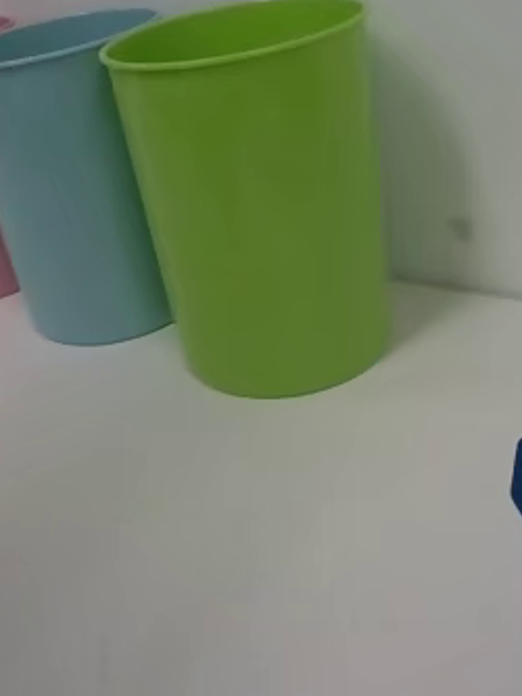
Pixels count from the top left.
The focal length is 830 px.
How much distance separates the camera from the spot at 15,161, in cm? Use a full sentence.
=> Measured from the camera, the spot at 15,161 is 54.6 cm away.
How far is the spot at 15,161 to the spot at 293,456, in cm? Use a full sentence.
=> Measured in 3D, the distance from the spot at 15,161 to the spot at 293,456 is 27.2 cm.
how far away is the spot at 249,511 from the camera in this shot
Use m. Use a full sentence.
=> The estimated depth of the spot at 249,511 from the camera is 0.457 m.
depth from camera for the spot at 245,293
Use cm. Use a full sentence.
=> The spot at 245,293 is at a depth of 49.6 cm.
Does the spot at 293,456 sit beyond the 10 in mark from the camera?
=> Yes
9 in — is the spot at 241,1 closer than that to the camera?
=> No
